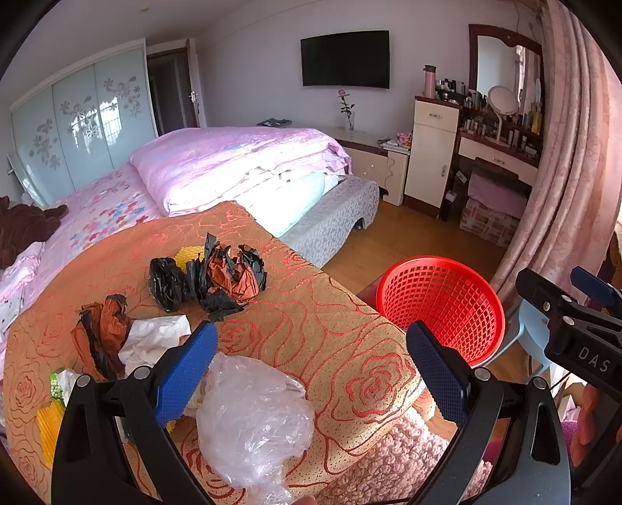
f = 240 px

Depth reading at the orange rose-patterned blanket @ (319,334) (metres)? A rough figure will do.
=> 0.2m
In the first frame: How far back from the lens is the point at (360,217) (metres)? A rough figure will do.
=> 1.2m
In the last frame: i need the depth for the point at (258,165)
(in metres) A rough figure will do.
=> 0.8m
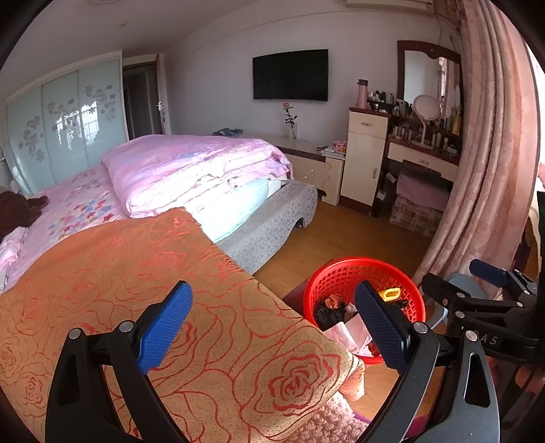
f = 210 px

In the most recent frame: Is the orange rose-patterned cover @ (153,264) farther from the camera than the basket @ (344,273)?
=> no
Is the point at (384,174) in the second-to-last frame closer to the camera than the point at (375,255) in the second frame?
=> no
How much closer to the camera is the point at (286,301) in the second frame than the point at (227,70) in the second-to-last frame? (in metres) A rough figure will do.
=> 2.0m
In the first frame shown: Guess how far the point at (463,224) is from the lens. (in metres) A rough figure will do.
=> 1.4m
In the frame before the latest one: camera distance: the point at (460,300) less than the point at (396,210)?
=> yes
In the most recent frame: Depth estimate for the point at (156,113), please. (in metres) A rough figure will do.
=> 3.0m
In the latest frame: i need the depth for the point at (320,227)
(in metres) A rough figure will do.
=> 1.4m
